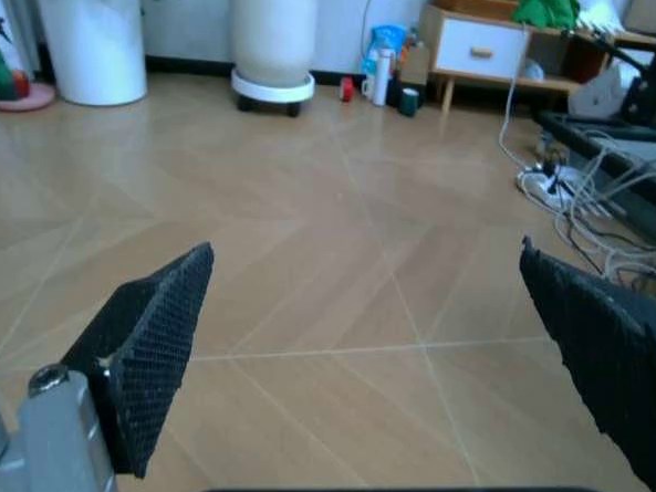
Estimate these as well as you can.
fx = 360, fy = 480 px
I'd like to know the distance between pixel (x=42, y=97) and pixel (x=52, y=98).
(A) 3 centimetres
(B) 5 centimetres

(A) 3 centimetres

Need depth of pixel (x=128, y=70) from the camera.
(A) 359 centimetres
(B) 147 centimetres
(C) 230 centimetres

(B) 147 centimetres

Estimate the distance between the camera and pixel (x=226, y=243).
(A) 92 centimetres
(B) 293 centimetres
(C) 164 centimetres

(A) 92 centimetres

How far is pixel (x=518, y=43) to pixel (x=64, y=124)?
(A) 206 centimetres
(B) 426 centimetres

(A) 206 centimetres

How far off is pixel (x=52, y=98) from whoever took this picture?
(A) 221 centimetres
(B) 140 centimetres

(B) 140 centimetres

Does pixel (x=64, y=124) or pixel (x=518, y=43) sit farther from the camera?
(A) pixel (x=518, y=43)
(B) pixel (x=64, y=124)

(A) pixel (x=518, y=43)

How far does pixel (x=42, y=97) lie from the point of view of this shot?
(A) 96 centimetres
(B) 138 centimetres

(B) 138 centimetres

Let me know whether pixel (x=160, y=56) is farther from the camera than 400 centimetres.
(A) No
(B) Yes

(A) No

